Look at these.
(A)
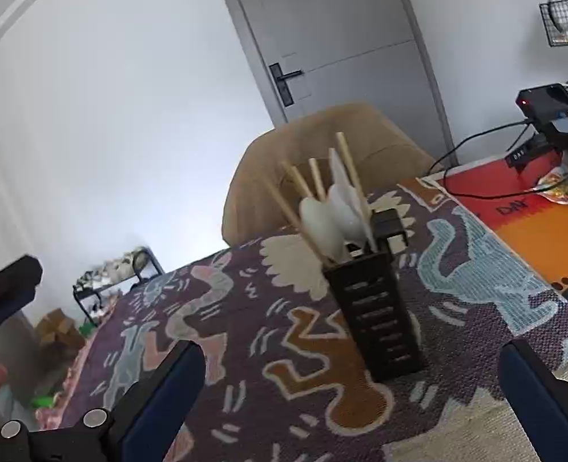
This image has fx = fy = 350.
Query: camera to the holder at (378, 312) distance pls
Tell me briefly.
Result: Around 241 millimeters.
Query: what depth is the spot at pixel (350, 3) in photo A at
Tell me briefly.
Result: Its depth is about 1483 millimeters.
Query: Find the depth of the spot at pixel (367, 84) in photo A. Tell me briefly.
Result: Looks like 1657 millimeters.
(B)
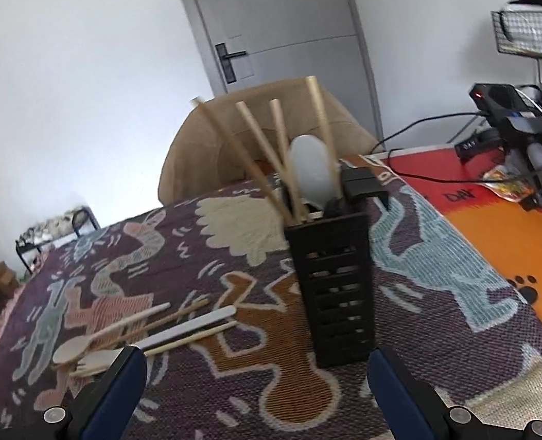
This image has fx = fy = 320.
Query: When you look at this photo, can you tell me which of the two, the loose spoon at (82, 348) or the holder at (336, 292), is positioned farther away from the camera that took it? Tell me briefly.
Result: the loose spoon
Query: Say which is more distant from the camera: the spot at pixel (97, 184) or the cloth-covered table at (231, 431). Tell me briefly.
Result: That's the spot at pixel (97, 184).
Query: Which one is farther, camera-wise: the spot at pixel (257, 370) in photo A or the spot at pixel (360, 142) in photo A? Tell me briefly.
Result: It would be the spot at pixel (360, 142) in photo A.
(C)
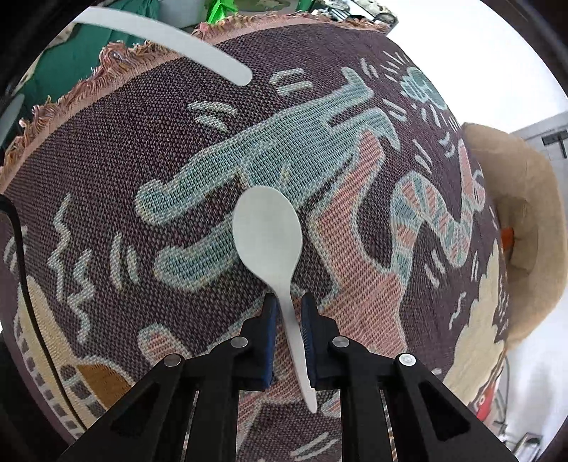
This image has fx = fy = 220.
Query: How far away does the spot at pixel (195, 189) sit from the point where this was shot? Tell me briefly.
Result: That's 119 millimeters.
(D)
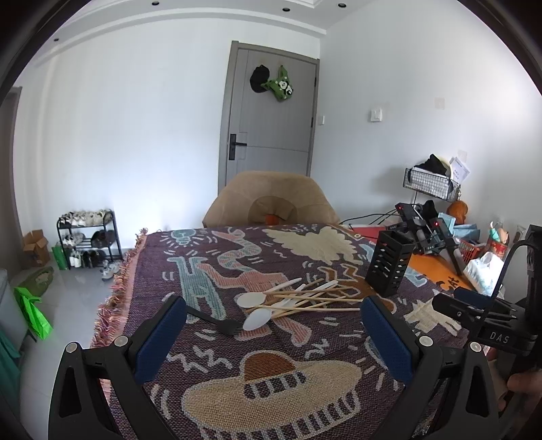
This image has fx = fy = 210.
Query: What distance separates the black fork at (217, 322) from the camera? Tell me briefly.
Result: It's about 293 millimeters away.
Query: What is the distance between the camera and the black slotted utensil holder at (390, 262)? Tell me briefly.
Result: Depth: 364 millimeters.
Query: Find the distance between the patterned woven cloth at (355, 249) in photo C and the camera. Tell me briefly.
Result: Estimated at 145 millimeters.
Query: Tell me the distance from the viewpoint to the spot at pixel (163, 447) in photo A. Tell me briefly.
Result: Somewhere near 80 millimeters.
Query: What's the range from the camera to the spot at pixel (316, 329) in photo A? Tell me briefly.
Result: 369 millimeters.
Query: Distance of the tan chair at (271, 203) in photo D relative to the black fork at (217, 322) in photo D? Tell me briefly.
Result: Estimated: 670 millimeters.
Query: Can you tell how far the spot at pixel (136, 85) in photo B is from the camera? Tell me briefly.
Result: The depth is 1541 millimeters.
